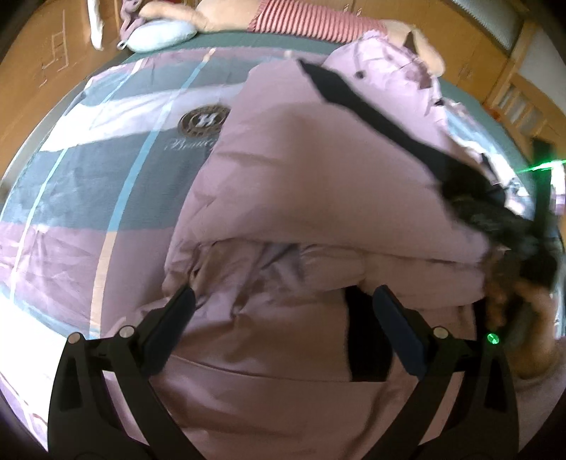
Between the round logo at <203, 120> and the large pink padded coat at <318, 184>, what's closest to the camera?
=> large pink padded coat
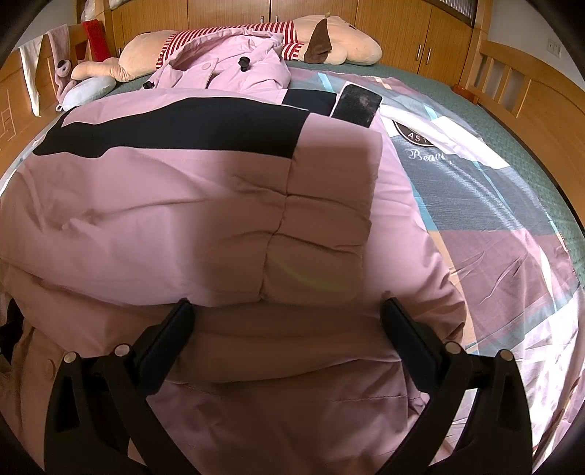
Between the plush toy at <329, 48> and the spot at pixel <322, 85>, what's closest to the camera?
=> spot at pixel <322, 85>
